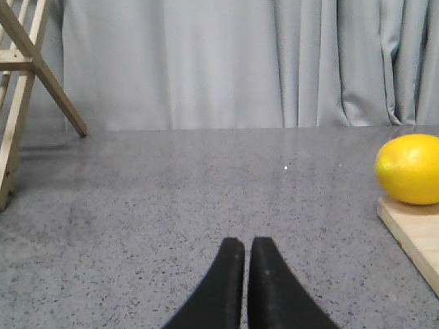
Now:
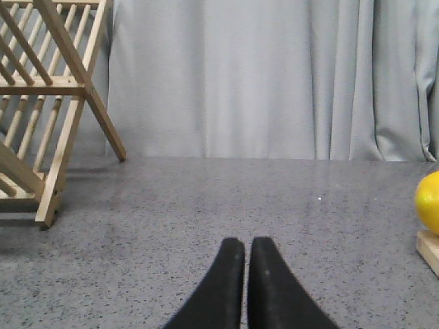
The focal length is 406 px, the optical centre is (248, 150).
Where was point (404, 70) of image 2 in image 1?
[369, 34]
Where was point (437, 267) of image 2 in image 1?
[396, 231]
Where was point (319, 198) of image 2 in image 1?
[285, 167]
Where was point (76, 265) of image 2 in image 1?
[31, 249]
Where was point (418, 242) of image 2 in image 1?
[379, 208]
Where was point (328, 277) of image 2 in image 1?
[289, 246]
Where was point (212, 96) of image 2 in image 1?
[175, 66]
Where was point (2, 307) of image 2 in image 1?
out of view
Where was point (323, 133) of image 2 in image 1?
[290, 102]
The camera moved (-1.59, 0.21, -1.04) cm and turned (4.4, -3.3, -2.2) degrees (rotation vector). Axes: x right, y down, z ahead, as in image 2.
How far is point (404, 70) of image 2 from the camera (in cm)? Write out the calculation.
In image 1: (369, 34)
Lens distortion: small
With the camera's turn undone = (369, 34) rotated by (-4.4, 3.3, 2.2) degrees = (396, 70)
Disparity in x = 396 − 404 = -8 px, too small to triangulate
Depth ≈ 66.9 cm
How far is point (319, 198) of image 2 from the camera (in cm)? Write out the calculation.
In image 1: (285, 167)
Lens distortion: small
With the camera's turn undone = (285, 167) rotated by (-4.4, 3.3, 2.2) degrees = (308, 201)
Disparity in x = 308 − 319 = -11 px
Pixels from centre = 308 − 248 = 60 px
Depth = (focal length × move right − pixels from centre × move ahead) / disparity = (406 × (-1.59) − 60 × (-1.04)) / (-11) = (-645.54 − (-62.4)) / (-11) = -583.14 / (-11) = 53.0 cm
